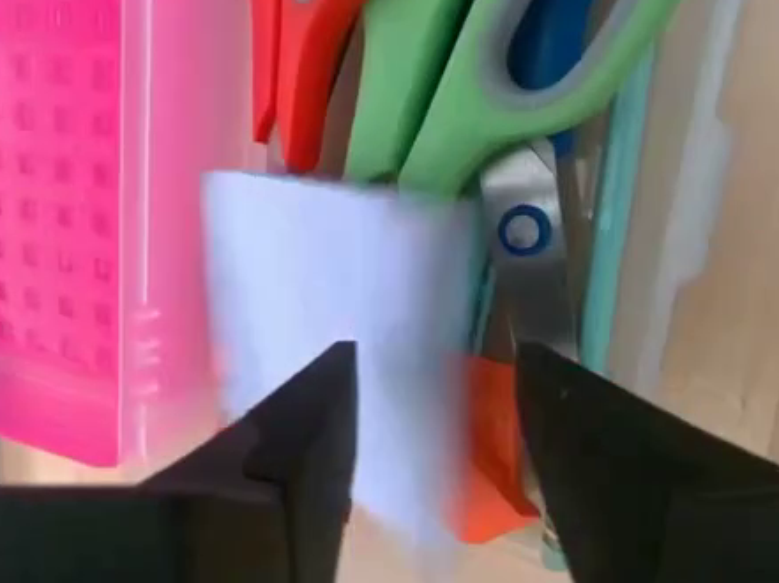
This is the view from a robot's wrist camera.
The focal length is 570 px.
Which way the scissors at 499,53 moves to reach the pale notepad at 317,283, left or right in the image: left.
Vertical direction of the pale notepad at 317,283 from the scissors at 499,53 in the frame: down
